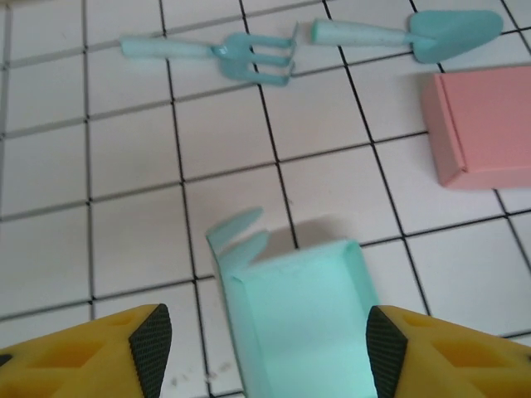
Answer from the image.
wrist view, fingers at the teal trowel near (415, 33), up or down?
up
What's the left-right and up-down distance between where the gripper is pointing and the teal garden fork near (225, 50)? [mm] A rough figure will do.
left by 47 / up by 60
Sideways adjustment for the teal trowel near (415, 33)? [mm] A rough figure will do.
right by 166
